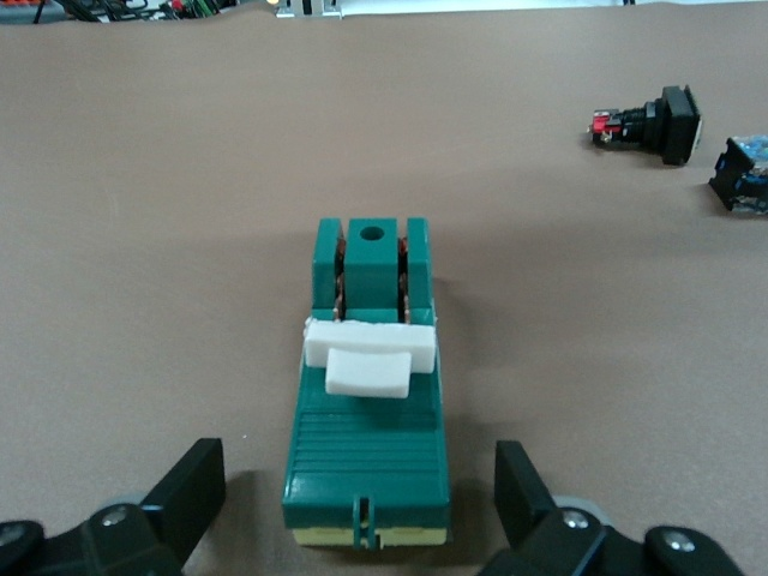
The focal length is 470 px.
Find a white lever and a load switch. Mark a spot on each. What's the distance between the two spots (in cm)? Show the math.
White lever: at (369, 355), depth ≈ 13.2 cm
Load switch: at (369, 390), depth ≈ 12.5 cm
Offset in the image plane ≈ 0.8 cm
Depth offset = 13.2 - 12.5 = 0.7 cm
Straight-line distance = sqrt(offset in the image plane^2 + depth offset^2) = sqrt(0.8^2 + 0.7^2) = 1.1 cm
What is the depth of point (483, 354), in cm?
19.0
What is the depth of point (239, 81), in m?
0.43
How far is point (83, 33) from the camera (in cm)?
55.4
